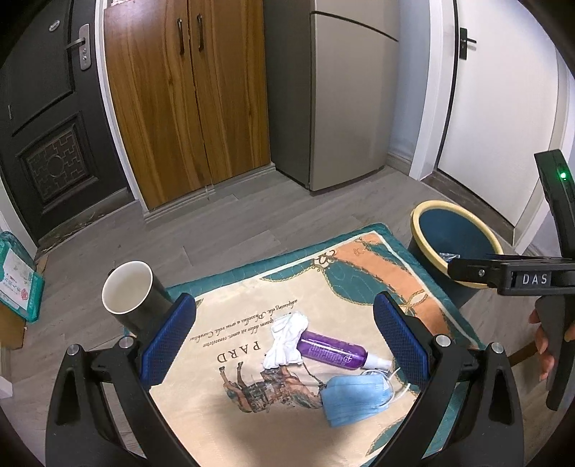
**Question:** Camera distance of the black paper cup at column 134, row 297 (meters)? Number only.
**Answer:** 0.23

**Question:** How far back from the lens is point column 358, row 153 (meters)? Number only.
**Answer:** 0.93

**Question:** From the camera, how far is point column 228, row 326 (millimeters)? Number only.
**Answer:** 297

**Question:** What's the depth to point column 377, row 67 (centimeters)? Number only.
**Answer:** 69

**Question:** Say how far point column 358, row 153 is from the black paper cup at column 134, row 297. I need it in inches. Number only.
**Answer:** 39

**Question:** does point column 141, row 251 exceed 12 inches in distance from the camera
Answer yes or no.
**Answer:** Yes

